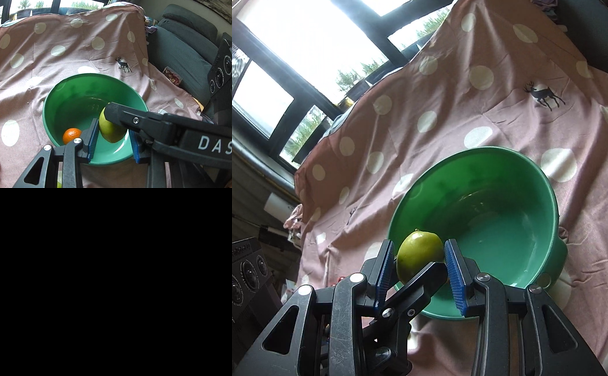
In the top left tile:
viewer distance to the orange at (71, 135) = 16 centimeters
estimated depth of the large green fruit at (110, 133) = 10 centimeters
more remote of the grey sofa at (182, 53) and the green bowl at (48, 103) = the grey sofa
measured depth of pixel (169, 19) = 65 centimeters
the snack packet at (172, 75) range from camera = 51 centimeters
